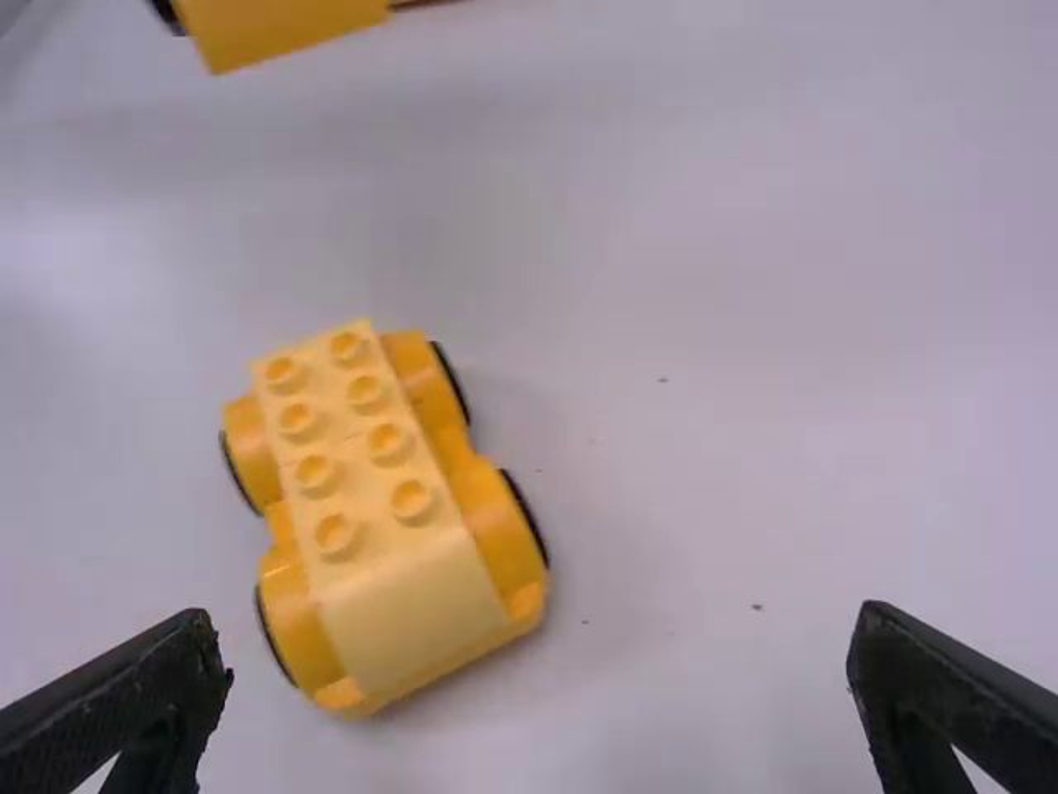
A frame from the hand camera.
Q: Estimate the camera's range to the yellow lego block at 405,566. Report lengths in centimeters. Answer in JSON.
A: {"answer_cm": 12.8}
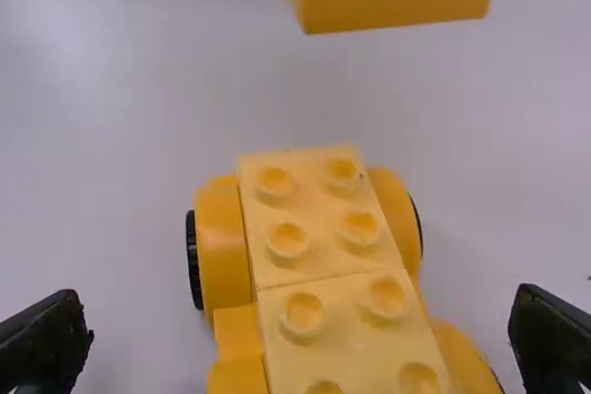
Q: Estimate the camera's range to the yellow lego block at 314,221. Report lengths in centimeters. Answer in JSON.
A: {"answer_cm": 10.1}
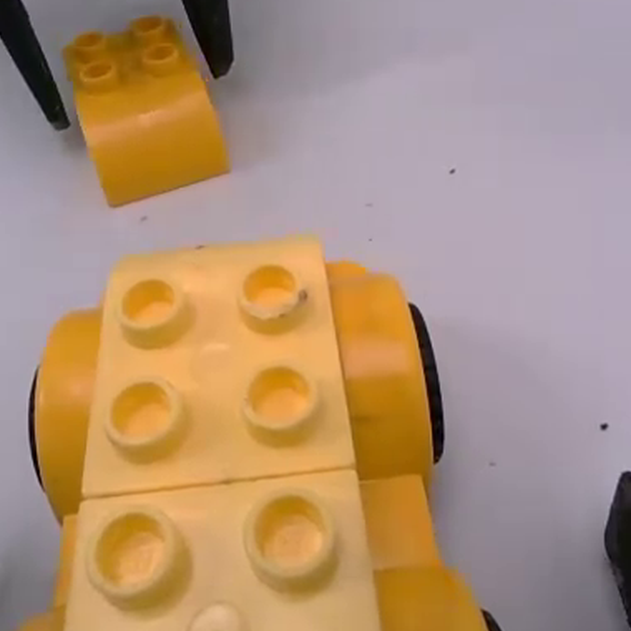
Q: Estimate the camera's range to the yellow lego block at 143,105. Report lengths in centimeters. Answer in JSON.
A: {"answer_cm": 16.0}
